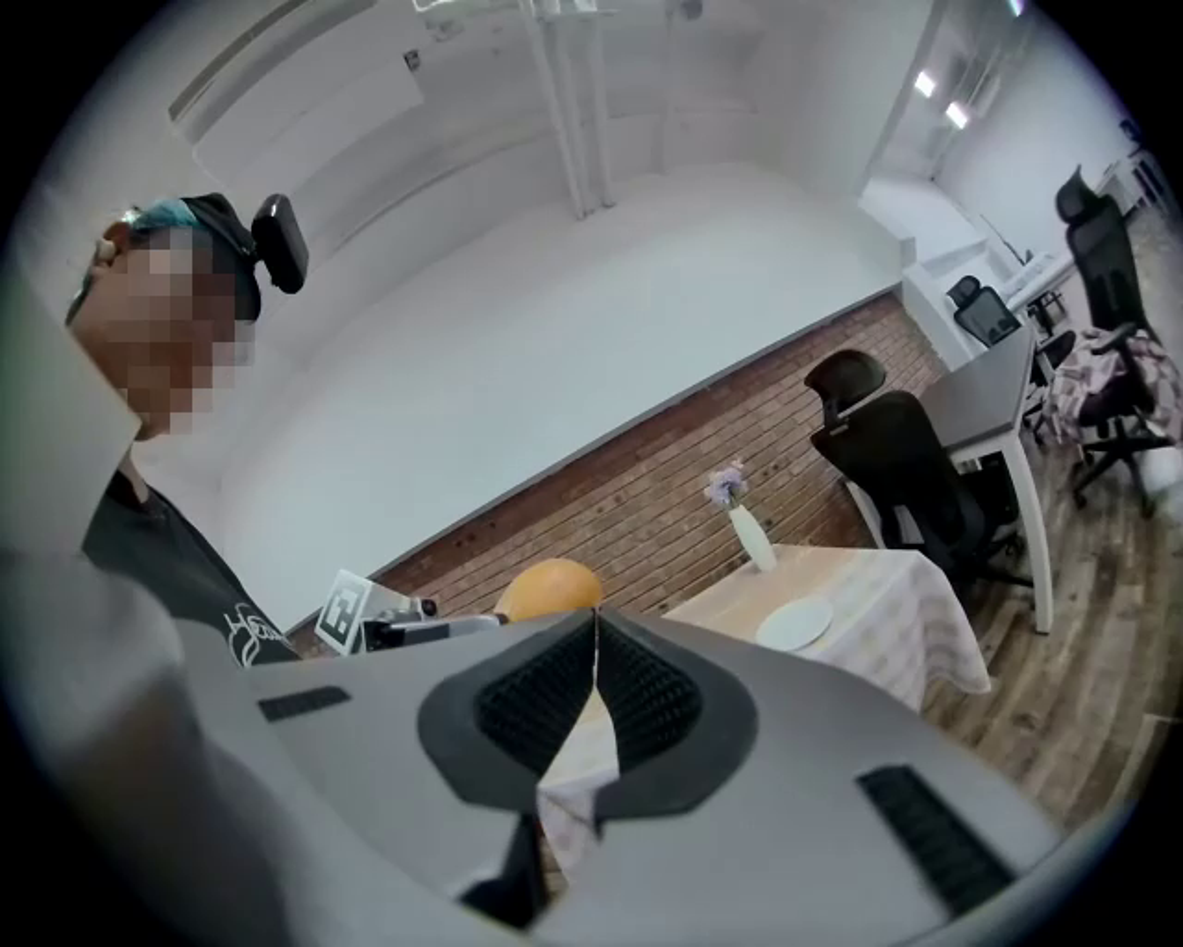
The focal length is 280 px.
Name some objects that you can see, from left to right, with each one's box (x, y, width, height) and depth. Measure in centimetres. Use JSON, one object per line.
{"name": "orange round object", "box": [495, 559, 108, 62], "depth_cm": 18.9}
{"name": "purple flower", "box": [704, 459, 45, 51], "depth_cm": 78.6}
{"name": "white vase", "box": [728, 505, 48, 67], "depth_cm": 76.2}
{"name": "white plate", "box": [756, 596, 78, 55], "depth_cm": 41.7}

